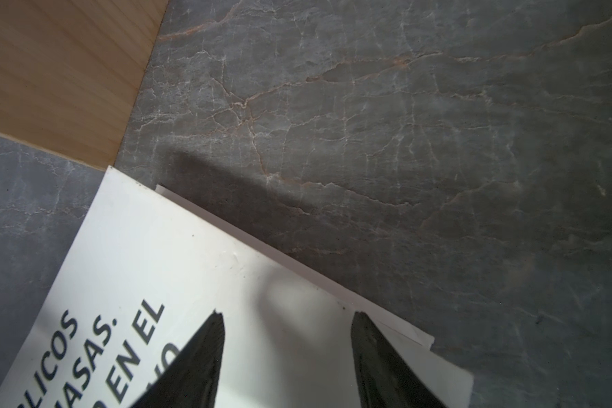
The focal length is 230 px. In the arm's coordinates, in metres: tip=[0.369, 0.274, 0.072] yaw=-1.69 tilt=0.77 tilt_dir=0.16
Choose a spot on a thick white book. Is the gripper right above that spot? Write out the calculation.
Thick white book: at (158, 264)
Where the gripper would land: (292, 318)
Error right in the image: about -0.078 m
Error up in the image: about 0.023 m
Image right, in the arm's axes = (cos(yaw), sin(yaw)) = (cos(-1.69), sin(-1.69)) = (-0.119, -0.993)
Image up, in the arm's axes = (-sin(yaw), cos(yaw)) = (0.993, -0.119)
Move = error right * image right + error up * image up = -0.078 * (-0.119, -0.993) + 0.023 * (0.993, -0.119) = (0.032, 0.075) m
Goal = tip + move = (0.369, 0.274) + (0.032, 0.075) = (0.401, 0.349) m
Distance to move = sqrt(0.032^2 + 0.075^2) = 0.082 m
Lined up (within 0.02 m)? 0.082 >= 0.02, so no
